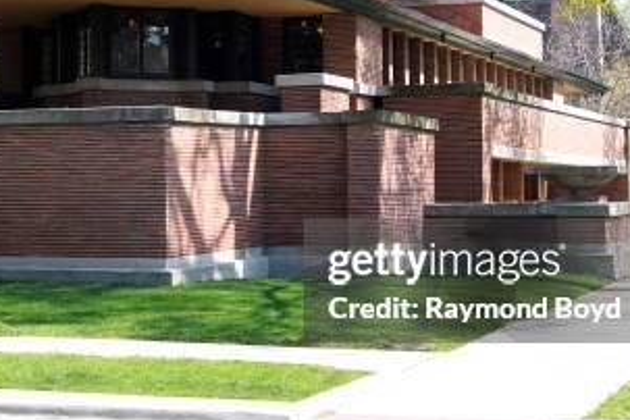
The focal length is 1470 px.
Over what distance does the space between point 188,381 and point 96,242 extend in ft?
28.4

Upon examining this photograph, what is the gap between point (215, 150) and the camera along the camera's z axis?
22870 mm

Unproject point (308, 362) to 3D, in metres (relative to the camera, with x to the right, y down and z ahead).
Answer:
(-0.07, 1.54, 14.88)

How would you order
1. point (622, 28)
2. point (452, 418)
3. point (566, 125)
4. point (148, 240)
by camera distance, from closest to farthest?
1. point (452, 418)
2. point (148, 240)
3. point (566, 125)
4. point (622, 28)

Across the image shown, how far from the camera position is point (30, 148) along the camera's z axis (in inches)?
870

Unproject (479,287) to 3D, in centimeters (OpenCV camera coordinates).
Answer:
(235, 112, 2145)

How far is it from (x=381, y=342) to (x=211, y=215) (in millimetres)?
6744

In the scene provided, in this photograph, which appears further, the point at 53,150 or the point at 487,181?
the point at 487,181

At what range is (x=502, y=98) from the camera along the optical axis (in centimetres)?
3188

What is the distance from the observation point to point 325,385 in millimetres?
13470

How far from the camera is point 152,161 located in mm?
21521

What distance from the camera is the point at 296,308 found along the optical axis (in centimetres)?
1912

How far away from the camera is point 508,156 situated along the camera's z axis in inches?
1280

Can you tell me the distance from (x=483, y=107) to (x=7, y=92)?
10.5 metres

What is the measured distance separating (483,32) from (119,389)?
91.2ft

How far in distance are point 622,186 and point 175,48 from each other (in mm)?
17433

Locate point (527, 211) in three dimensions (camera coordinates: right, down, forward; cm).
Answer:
(347, 1, 2453)

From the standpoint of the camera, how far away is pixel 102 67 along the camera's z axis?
90.7ft

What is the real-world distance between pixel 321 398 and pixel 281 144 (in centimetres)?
1217

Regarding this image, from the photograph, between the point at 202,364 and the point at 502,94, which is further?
the point at 502,94

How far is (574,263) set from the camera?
24362 millimetres

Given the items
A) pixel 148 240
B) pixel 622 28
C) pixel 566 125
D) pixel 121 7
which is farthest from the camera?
pixel 622 28

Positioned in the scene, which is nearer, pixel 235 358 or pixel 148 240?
pixel 235 358
